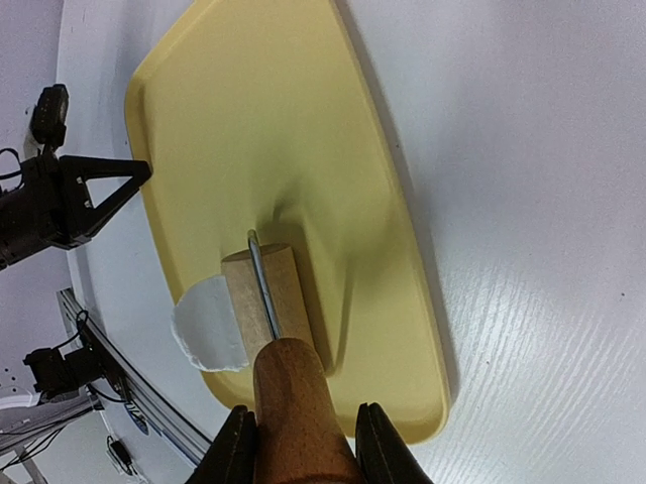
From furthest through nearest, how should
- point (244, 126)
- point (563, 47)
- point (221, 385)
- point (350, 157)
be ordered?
1. point (221, 385)
2. point (244, 126)
3. point (350, 157)
4. point (563, 47)

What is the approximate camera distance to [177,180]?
24.2 cm

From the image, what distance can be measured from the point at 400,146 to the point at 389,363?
10.9cm

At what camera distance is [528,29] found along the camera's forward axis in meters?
0.097

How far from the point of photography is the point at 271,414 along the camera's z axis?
3.08 inches

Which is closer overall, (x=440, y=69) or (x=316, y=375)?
(x=316, y=375)

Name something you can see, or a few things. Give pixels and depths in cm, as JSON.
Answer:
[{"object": "dough", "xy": [207, 328], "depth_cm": 20.3}]

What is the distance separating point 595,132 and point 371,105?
0.094 metres

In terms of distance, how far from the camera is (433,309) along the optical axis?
15.3cm

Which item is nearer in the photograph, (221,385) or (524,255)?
(524,255)

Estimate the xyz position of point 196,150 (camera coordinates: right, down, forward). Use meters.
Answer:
(-0.081, -0.062, 0.220)

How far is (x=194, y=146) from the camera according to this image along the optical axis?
22.0 centimetres

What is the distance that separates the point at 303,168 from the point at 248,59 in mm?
72

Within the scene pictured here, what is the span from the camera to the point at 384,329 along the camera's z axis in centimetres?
17.0

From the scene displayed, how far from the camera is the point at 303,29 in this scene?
0.493 ft

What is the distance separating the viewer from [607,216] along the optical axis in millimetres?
99

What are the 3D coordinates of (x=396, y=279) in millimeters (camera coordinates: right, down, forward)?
(37, 17, 159)

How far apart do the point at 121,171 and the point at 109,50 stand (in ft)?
0.472
